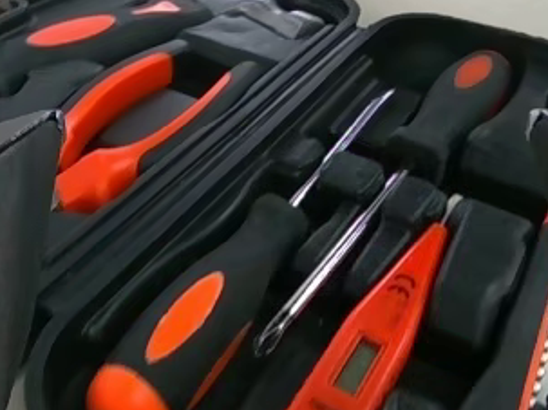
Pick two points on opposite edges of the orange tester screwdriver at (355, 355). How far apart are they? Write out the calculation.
True size ~ 1.7 cm
Opposite edges: (333, 341), (395, 381)
Apparent size = sqrt((395 - 333)**2 + (381 - 341)**2) = 74 px
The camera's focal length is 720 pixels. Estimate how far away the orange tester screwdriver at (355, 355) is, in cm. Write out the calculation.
Depth = focal length * true size / apparent size = 720 * 1.7 / 74 = 16.5 cm
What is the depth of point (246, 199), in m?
0.220
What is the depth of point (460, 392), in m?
0.176
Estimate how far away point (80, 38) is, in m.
0.289
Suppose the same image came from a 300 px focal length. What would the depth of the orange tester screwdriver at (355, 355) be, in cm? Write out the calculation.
Depth = focal length * true size / apparent size = 300 * 1.7 / 74 = 6.9 cm
